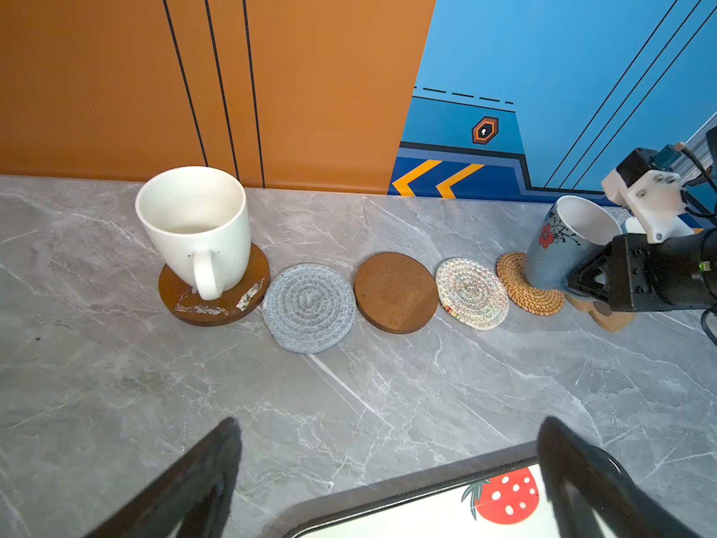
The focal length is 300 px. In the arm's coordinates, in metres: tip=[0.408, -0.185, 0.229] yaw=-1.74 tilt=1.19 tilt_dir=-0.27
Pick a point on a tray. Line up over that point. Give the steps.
Tray: pixel (417, 517)
Where the gripper would land: (325, 504)
Gap right in the image ≈ 0.077 m
Gap up in the image ≈ -0.008 m
Image right, in the arm's axes = (cos(yaw), sin(yaw)) = (cos(-1.74), sin(-1.74)) = (-0.168, -0.986)
Image up, in the arm's axes = (-sin(yaw), cos(yaw)) = (0.986, -0.168)
Move = gap right × image right + gap up × image up = 0.077 × (-0.168, -0.986) + (-0.008) × (0.986, -0.168) = (-0.021, -0.075) m
Target = tip + move = (0.408, -0.185) + (-0.021, -0.075) = (0.387, -0.260) m
Distance to move = √((-0.021)² + (-0.075)²) = 0.078 m
Lined up before the move (within 0.02 m)? 0.078 ≥ 0.02, so no
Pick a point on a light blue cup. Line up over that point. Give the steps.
Light blue cup: pixel (558, 242)
Where the gripper would land: (325, 504)
Gap right in the image ≈ 0.233 m
Gap up in the image ≈ 0.227 m
Image right, in the arm's axes = (cos(yaw), sin(yaw)) = (cos(-1.74), sin(-1.74)) = (-0.168, -0.986)
Image up, in the arm's axes = (-sin(yaw), cos(yaw)) = (0.986, -0.168)
Move = gap right × image right + gap up × image up = 0.233 × (-0.168, -0.986) + 0.227 × (0.986, -0.168) = (0.185, -0.268) m
Target = tip + move = (0.408, -0.185) + (0.185, -0.268) = (0.593, -0.453) m
Distance to move = √(0.185² + (-0.268)²) = 0.326 m
Lined up before the move (within 0.02 m)? 0.326 ≥ 0.02, so no
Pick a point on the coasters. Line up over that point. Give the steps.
Coasters: pixel (471, 293)
Where the gripper would land: (325, 504)
Gap right in the image ≈ 0.168 m
Gap up in the image ≈ 0.216 m
Image right, in the arm's axes = (cos(yaw), sin(yaw)) = (cos(-1.74), sin(-1.74)) = (-0.168, -0.986)
Image up, in the arm's axes = (-sin(yaw), cos(yaw)) = (0.986, -0.168)
Move = gap right × image right + gap up × image up = 0.168 × (-0.168, -0.986) + 0.216 × (0.986, -0.168) = (0.185, -0.202) m
Target = tip + move = (0.408, -0.185) + (0.185, -0.202) = (0.593, -0.387) m
Distance to move = √(0.185² + (-0.202)²) = 0.274 m
Lined up before the move (within 0.02 m)? 0.274 ≥ 0.02, so no
